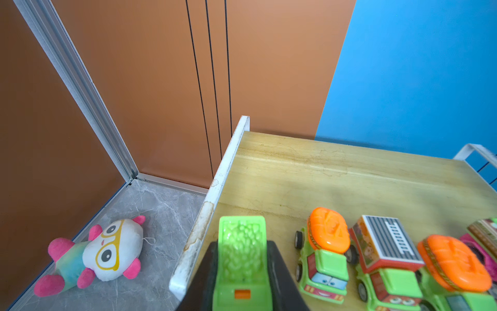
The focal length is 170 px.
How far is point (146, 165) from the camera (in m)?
0.653
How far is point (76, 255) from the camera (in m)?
0.391
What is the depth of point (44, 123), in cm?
41.6
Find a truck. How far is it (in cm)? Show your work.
Position in the image: (321, 240)
Endpoints: (300, 254), (344, 256)
Apparent size = sqrt((344 - 300)**2 + (256 - 254)**2) = 44 px
True size ~ 3.0 cm
Distance from the camera = focal length * true size / apparent size = 170 * 3.0 / 44 = 11.6 cm
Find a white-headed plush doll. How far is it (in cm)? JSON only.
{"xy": [104, 257], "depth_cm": 38.1}
